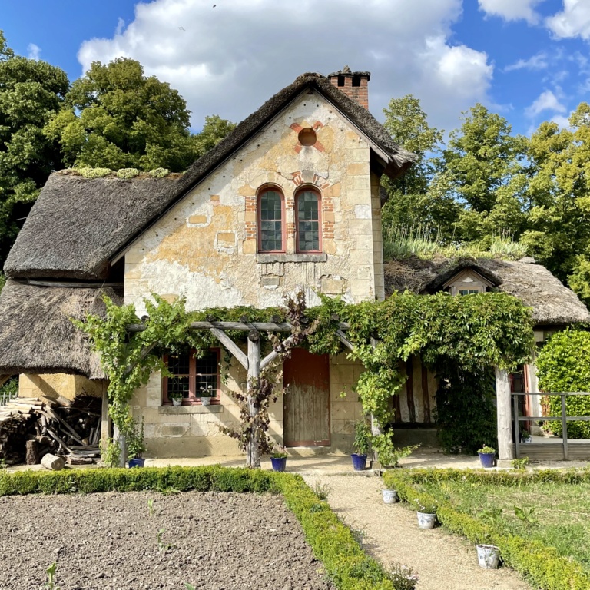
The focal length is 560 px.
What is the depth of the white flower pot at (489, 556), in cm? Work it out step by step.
Edge pixels: (488, 544), (488, 569)
True size: about 25.3 cm
Size in the image = 569 - 544 = 25 px
Distance = focal length * true size / size in the image = 560 * 25.3 / 25 = 566.7 cm
